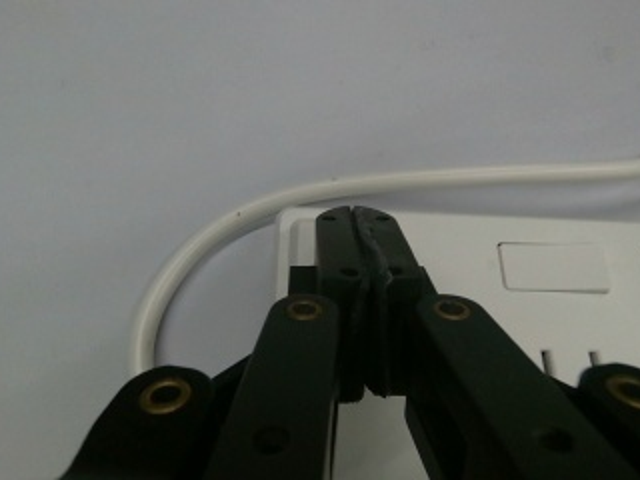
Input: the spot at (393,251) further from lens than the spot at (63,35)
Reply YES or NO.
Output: NO.
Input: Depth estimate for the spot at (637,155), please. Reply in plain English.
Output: About 16.7 cm from the camera.
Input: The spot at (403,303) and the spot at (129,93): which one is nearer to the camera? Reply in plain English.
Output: The spot at (403,303) sits closer.
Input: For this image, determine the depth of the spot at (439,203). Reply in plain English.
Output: Somewhere near 15.6 cm.
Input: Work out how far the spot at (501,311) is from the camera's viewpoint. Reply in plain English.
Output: Roughly 11.5 cm from the viewpoint.
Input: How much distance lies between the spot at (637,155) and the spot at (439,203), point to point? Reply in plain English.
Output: Around 8.4 cm, point to point.
